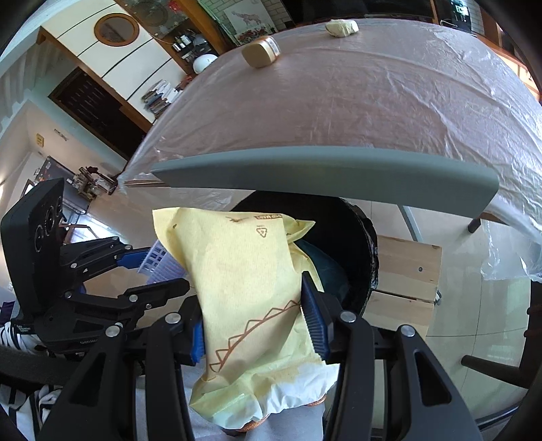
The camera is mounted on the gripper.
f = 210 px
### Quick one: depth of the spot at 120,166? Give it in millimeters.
around 2729 millimeters

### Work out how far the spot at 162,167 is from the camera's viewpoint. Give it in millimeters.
around 196 millimeters

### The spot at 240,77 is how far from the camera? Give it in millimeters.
around 259 millimeters

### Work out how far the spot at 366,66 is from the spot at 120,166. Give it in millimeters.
around 3639 millimeters

